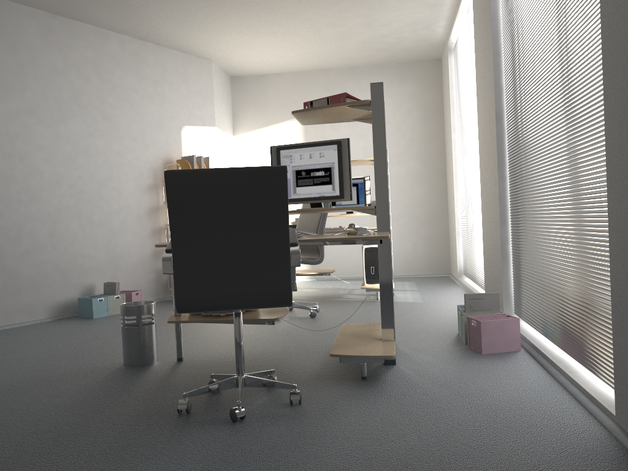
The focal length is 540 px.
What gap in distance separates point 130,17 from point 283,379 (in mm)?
4342

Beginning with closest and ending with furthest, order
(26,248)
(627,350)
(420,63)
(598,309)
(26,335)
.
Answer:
(627,350) < (598,309) < (26,335) < (26,248) < (420,63)

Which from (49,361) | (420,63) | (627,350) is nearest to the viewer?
(627,350)

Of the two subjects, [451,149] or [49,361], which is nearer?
[49,361]

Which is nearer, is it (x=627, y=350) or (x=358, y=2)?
(x=627, y=350)

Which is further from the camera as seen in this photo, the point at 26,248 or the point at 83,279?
the point at 83,279

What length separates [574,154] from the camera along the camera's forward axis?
8.18 ft

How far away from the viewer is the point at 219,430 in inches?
85.2

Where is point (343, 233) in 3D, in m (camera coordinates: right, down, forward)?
(0.17, -0.01, 3.16)

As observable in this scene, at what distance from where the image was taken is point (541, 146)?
3016 mm

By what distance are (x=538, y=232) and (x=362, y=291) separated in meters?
3.27

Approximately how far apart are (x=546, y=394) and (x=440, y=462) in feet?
2.88

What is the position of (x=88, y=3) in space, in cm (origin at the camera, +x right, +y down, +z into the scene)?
(-213, -219, 514)

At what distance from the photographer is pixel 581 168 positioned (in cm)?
241

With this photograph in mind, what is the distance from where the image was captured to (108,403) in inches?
102

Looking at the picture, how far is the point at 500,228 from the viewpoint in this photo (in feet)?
12.9

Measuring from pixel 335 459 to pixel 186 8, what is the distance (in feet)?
15.8

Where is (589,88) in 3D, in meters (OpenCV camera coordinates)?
(1.15, -0.61, 2.27)

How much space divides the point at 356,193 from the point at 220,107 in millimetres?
2520

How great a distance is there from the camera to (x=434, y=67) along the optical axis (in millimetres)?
7479

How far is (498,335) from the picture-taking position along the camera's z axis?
3175mm

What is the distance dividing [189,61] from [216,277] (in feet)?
17.1

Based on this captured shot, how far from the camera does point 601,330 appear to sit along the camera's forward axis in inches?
89.1
